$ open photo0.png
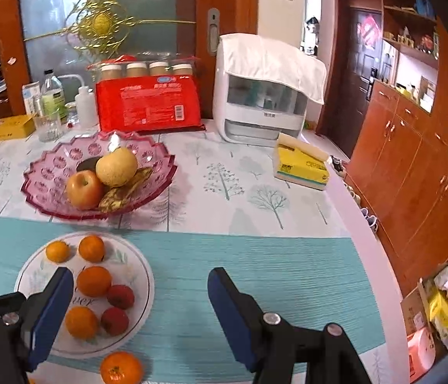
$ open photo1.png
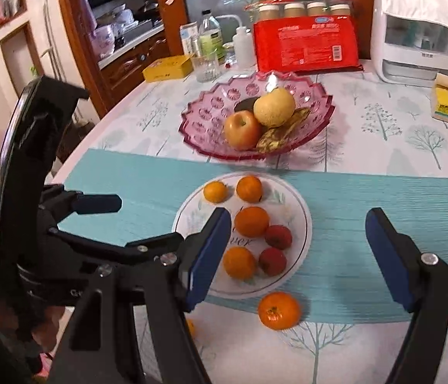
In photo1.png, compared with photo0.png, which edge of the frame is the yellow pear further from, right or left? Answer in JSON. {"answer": "left"}
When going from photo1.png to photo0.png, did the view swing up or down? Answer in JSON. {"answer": "up"}
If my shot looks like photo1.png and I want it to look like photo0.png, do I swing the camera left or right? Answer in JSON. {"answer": "right"}
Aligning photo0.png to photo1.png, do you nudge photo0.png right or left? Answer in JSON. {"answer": "right"}
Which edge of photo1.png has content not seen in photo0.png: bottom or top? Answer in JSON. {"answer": "bottom"}
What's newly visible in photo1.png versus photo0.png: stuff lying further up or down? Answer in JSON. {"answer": "down"}
